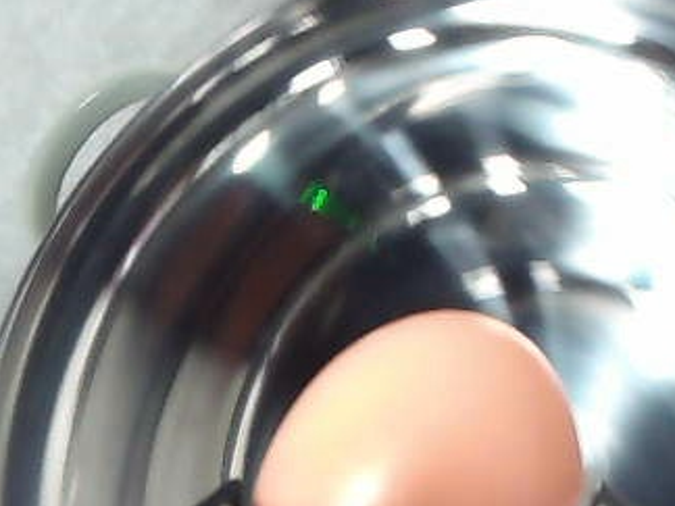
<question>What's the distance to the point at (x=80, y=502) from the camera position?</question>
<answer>24.1 cm</answer>
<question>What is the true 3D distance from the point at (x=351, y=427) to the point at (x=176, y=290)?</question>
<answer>15.8 cm</answer>
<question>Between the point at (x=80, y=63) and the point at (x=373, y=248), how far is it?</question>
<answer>24.7 cm</answer>
